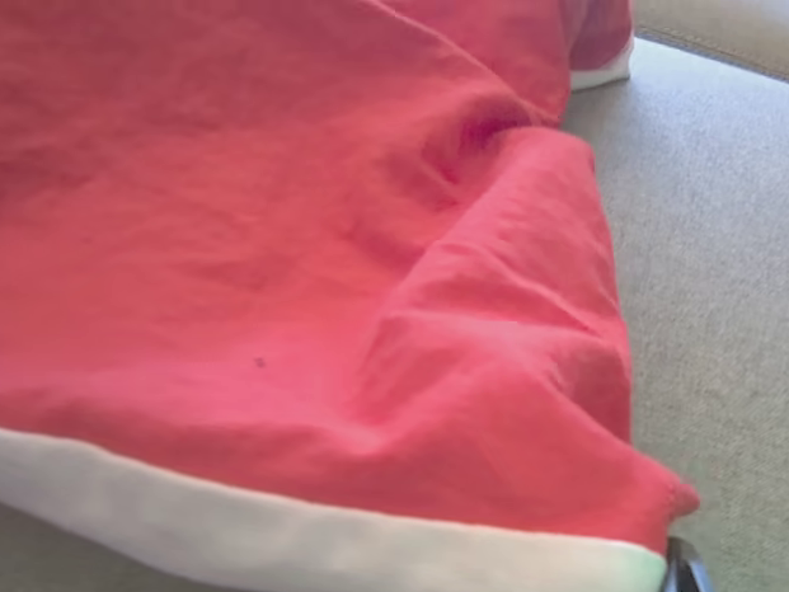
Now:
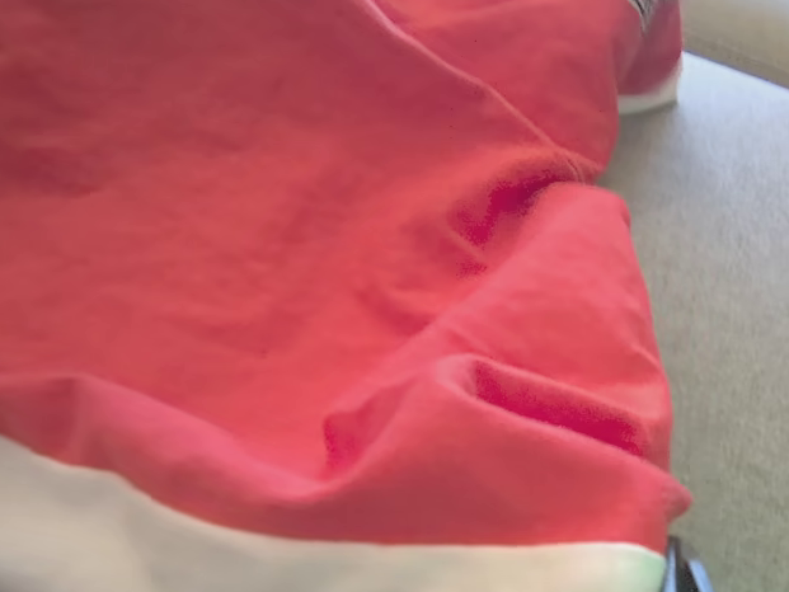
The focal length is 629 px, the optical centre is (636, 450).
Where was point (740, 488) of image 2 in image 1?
[700, 413]
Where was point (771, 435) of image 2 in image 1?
[729, 366]
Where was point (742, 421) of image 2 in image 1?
[701, 355]
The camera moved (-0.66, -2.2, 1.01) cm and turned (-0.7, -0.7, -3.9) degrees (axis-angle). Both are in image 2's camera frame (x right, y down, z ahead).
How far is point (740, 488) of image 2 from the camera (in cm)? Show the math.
In image 1: (700, 413)
Lens distortion: small
With the camera's turn undone = (700, 413) rotated by (0.7, 0.7, 3.9) degrees = (710, 410)
Shift in y = 410 - 488 = -78 px
Pixels from centre = 410 - 450 = -40 px
Depth = (focal length * move down - pixels from centre * move ahead) / shift = (629 * (-2.2) - (-40) * 1.01) / (-78) = (-1383.8 - (-40.4)) / (-78) = -1343.4 / (-78) = 17.2 cm
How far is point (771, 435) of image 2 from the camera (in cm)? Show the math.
In image 1: (729, 366)
Lens distortion: small
With the camera's turn undone = (729, 366) rotated by (0.7, 0.7, 3.9) degrees = (743, 365)
Shift in y = 365 - 435 = -70 px
Pixels from centre = 365 - 450 = -85 px
Depth = (focal length * move down - pixels from centre * move ahead) / shift = (629 * (-2.2) - (-85) * 1.01) / (-70) = (-1383.8 - (-85.85)) / (-70) = -1297.95 / (-70) = 18.5 cm
